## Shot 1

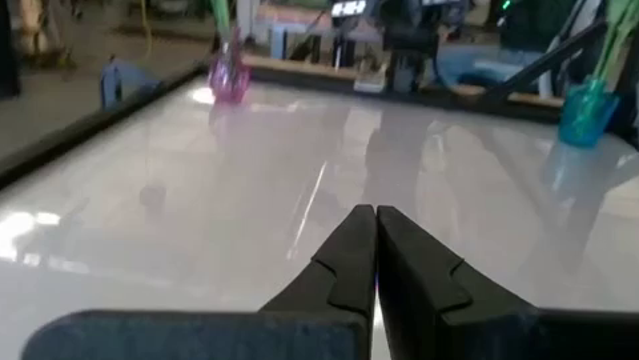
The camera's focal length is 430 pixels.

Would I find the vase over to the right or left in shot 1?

right

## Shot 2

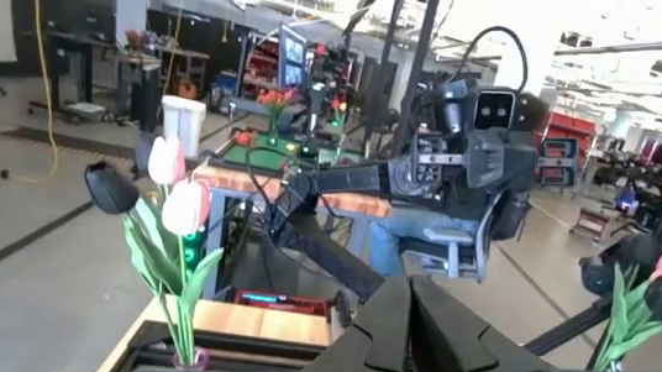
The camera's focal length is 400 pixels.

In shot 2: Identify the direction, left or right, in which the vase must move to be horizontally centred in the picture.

right

